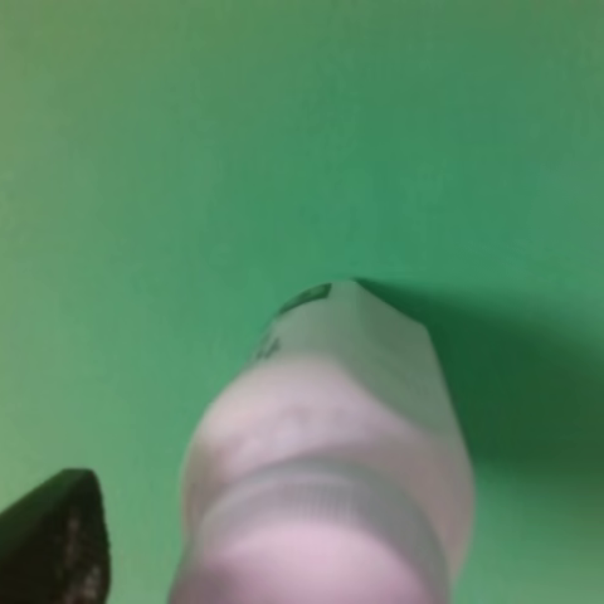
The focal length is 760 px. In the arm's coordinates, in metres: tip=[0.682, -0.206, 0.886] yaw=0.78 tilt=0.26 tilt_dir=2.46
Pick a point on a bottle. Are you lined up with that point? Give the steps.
Bottle: at (341, 441)
Going straight down, the gripper lands at: (391, 501)
Offset right in the image ≈ -0.009 m
Offset up in the image ≈ 0.008 m
Image right, in the arm's axes = (cos(yaw), sin(yaw)) = (cos(0.78), sin(0.78)) = (0.711, 0.703)
Image up, in the arm's axes = (-sin(yaw), cos(yaw)) = (-0.703, 0.711)
Move = offset right × image right + offset up × image up = -0.009 × (0.711, 0.703) + 0.008 × (-0.703, 0.711) = (-0.012, -0.001) m
Target = tip + move = (0.682, -0.206) + (-0.012, -0.001) = (0.670, -0.207) m
Length of the move = √((-0.012)² + (-0.001)²) = 0.012 m
Lined up (within 0.02 m)? 0.012 < 0.02, so yes
